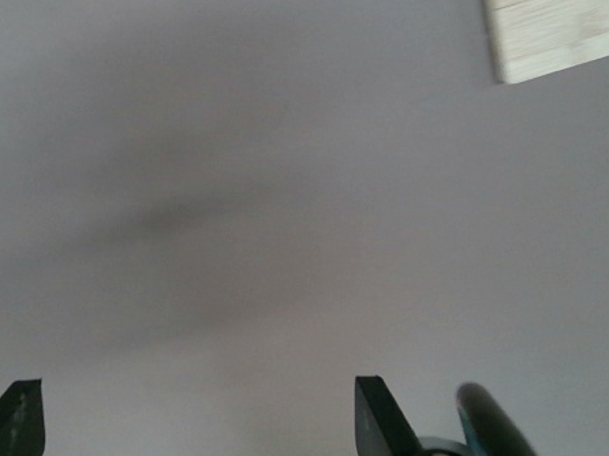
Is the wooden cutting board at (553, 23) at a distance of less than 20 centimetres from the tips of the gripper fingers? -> No
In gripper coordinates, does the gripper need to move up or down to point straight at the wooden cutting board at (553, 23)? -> Up
